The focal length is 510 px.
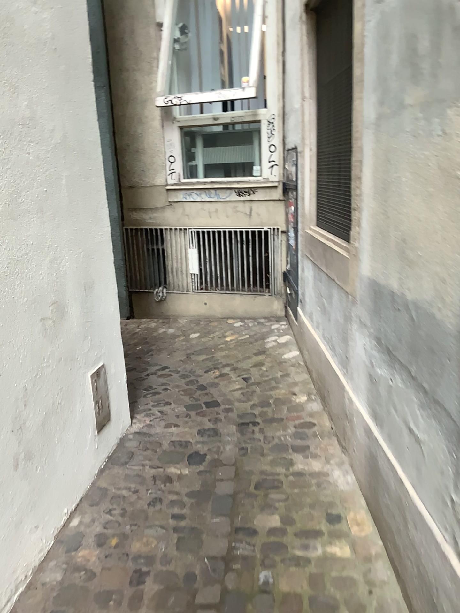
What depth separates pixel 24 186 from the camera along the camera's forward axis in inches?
70.6

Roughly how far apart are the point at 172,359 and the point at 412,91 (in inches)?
109

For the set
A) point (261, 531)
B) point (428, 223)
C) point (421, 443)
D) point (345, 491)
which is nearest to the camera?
point (428, 223)

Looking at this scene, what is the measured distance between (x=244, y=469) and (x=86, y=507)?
72cm

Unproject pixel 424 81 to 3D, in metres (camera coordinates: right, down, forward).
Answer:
(0.51, -0.57, 1.34)

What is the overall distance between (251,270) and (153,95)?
5.59 feet

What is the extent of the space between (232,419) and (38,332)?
4.36 ft

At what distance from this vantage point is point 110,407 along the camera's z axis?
2.56m

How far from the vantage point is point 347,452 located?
92.9 inches

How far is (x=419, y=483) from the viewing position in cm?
150

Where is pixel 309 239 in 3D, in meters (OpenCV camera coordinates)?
(0.50, -0.38, 3.18)

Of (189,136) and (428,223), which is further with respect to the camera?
(189,136)

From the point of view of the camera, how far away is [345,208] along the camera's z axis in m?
2.57

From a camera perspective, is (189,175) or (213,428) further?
(189,175)

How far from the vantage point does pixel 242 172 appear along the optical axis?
186 inches

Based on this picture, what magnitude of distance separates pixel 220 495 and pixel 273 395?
3.20ft

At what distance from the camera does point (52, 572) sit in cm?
183

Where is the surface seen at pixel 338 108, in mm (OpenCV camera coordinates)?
(568, -1003, 2662)

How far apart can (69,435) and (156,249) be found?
2879 mm

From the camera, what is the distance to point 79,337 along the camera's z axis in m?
2.22

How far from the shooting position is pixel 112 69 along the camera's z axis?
450 centimetres

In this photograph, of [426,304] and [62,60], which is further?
[62,60]

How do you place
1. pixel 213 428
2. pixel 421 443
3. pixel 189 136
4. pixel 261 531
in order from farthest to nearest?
pixel 189 136
pixel 213 428
pixel 261 531
pixel 421 443
